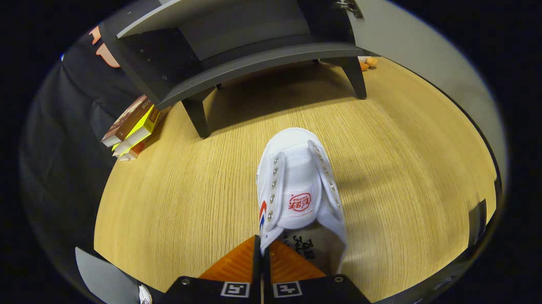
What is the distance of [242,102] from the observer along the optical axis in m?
0.35

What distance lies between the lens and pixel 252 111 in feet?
1.06

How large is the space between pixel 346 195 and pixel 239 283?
160 millimetres

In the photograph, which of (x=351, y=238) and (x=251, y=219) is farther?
(x=251, y=219)

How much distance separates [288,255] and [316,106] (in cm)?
26.9

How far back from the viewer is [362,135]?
0.732 feet

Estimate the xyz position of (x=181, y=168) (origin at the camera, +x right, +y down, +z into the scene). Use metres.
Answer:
(-0.167, 0.032, 0.282)

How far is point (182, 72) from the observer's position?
299mm

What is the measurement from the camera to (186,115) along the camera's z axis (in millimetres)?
410

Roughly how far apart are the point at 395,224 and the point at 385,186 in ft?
0.19

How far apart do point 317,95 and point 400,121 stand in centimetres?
16.7

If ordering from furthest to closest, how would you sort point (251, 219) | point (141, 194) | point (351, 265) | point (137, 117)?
point (137, 117) → point (141, 194) → point (251, 219) → point (351, 265)

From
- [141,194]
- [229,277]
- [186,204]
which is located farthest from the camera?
[141,194]

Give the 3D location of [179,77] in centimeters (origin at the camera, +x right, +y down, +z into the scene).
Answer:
(-18.6, -18.6, 28.1)

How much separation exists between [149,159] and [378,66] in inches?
27.28

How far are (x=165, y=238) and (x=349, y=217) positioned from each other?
0.27m

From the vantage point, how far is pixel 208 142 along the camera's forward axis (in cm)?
30.5

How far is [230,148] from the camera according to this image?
27.6 centimetres

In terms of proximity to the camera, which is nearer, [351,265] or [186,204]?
[351,265]

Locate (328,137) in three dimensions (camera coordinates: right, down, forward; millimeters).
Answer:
(85, -25, 236)

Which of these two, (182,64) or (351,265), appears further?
(182,64)

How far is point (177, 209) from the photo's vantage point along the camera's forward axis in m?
0.23

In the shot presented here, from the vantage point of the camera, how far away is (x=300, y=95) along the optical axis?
1.039 ft
